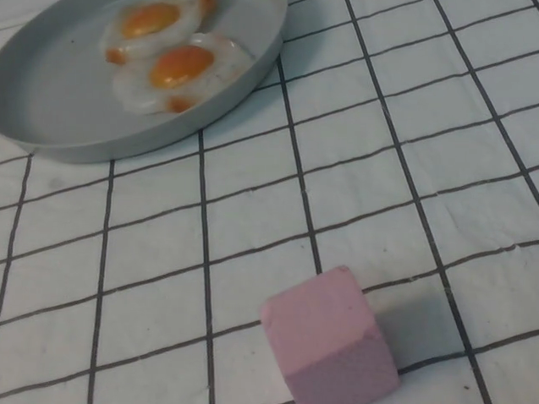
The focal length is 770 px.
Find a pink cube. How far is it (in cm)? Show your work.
Pixel: (331, 351)
Edge pixels: (280, 369), (376, 324)
Size in pixels = √((376 - 280)² + (369 - 324)²) = 106 px
Real size ≈ 3.3 cm
Depth = focal length × real size / size in pixels = 770 × 3.3 / 106 = 24.0 cm
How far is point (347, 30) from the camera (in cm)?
43.7
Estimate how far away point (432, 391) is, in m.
0.265
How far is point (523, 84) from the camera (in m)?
0.367
